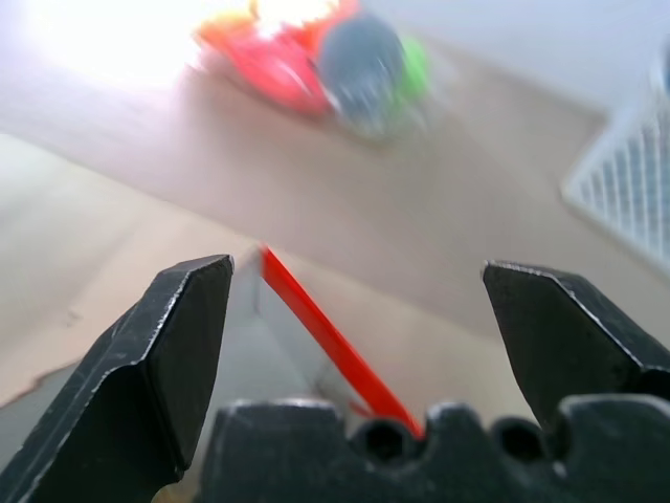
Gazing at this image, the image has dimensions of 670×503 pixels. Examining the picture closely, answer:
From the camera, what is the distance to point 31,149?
26.6 centimetres

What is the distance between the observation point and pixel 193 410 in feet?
0.231

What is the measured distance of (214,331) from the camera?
0.282ft

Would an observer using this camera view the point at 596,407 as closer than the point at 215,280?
Yes

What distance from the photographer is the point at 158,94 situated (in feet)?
1.042

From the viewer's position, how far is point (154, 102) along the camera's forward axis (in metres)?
0.313

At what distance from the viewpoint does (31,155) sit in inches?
10.39

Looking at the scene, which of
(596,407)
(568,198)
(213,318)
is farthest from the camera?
(568,198)

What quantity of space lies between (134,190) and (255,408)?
24.9 cm

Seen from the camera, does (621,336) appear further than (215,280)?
No

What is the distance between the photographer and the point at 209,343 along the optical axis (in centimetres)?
8.3

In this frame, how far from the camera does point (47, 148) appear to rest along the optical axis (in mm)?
269

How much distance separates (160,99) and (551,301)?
0.323 meters

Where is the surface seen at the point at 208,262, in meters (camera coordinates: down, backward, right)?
(0.002, -0.087, -0.026)

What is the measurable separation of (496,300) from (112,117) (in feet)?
0.988

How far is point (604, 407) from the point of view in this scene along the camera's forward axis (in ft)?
0.171

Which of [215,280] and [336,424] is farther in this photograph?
[215,280]

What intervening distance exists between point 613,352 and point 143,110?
329mm

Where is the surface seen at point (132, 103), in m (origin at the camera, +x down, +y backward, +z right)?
(-0.112, -0.308, -0.151)

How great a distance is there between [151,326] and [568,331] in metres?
0.068

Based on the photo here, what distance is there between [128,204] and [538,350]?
0.250 metres

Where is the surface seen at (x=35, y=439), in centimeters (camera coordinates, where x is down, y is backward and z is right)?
(2.4, -5.2, -3.8)

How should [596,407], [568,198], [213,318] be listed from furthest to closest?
[568,198]
[213,318]
[596,407]
